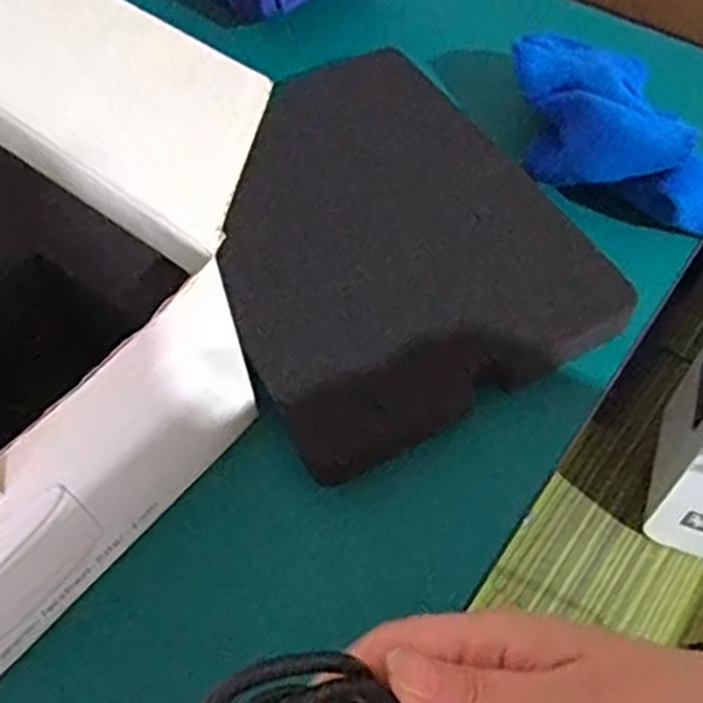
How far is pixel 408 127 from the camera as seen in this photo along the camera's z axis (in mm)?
495

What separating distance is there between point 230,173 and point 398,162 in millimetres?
183

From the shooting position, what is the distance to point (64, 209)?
0.371 meters

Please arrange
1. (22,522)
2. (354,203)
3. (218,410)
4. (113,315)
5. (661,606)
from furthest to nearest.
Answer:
(661,606), (354,203), (218,410), (113,315), (22,522)

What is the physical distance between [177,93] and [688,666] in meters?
0.297

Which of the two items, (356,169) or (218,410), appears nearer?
(218,410)

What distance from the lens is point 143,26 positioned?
1.138ft

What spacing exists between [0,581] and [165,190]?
0.542 ft

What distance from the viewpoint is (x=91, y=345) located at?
327mm

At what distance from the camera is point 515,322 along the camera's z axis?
43.1cm

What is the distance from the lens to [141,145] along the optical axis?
13.34 inches

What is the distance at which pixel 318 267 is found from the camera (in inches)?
17.70

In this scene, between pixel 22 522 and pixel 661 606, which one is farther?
pixel 661 606

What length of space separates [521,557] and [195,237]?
91.9cm

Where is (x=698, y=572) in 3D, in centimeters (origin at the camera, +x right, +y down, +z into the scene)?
(48.2, 30.7, 109.1)

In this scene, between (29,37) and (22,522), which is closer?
(22,522)

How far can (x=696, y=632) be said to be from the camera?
107.1 centimetres

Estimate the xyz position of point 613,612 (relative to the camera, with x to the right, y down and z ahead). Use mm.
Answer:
(356, 354, 1071)

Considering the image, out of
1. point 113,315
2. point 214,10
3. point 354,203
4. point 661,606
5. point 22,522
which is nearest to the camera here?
point 22,522

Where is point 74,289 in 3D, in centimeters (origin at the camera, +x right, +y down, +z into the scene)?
(-11.7, -2.6, 34.4)

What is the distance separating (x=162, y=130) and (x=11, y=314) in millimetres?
100

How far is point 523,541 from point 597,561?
0.105 m

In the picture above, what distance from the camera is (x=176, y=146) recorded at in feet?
1.089
